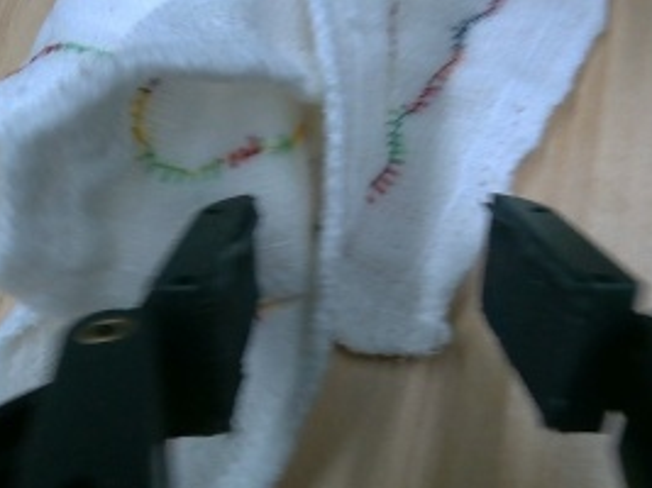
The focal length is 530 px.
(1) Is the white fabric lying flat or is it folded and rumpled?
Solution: Folded and rumpled
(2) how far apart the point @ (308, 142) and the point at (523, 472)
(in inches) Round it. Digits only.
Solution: 3
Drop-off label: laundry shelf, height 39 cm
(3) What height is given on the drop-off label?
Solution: The label gives a height of 39 cm.
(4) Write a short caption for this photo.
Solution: A robot gripper's dark jaws hover over rumpled white fabric with colorful stitching.
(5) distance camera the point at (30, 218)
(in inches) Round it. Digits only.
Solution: 4
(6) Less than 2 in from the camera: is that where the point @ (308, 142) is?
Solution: no
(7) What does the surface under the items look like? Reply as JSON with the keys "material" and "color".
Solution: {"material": "wood or wood-look", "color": "light brown"}
